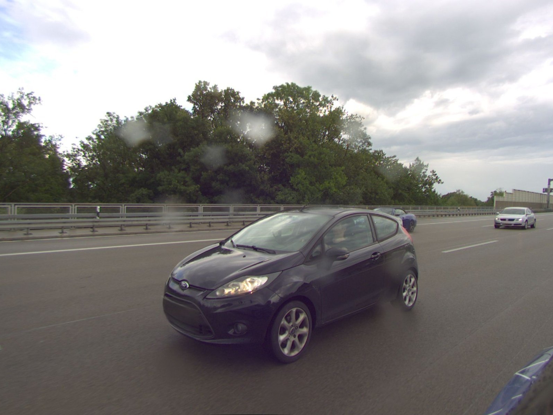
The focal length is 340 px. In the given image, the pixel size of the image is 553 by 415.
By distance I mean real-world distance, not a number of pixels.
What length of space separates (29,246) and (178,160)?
3545 centimetres

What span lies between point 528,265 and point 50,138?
58.5m

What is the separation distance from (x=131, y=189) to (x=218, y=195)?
1269cm

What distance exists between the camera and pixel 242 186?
129 ft

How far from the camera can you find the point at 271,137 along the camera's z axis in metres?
40.7

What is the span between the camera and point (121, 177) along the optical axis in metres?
38.7

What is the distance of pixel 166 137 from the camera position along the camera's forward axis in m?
42.1

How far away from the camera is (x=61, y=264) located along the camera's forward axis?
310 inches

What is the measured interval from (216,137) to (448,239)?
97.8ft

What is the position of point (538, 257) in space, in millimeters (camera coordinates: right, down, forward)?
(7585, 1385, 10606)

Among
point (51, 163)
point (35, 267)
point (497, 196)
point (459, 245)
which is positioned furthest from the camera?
point (497, 196)

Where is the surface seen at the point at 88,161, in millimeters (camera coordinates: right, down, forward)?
(-22205, -5216, 38969)

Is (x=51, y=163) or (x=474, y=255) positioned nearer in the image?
(x=474, y=255)

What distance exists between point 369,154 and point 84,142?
38.6 m

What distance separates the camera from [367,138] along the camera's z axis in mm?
43280

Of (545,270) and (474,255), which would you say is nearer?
(545,270)

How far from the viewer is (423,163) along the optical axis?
165 ft

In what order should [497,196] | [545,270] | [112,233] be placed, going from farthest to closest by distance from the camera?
1. [497,196]
2. [112,233]
3. [545,270]

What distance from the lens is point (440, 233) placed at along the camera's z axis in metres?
18.2

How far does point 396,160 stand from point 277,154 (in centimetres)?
1673

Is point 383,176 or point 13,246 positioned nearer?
point 13,246

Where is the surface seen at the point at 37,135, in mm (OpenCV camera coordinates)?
(-33139, -9581, 45013)

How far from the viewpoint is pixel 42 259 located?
8.55m
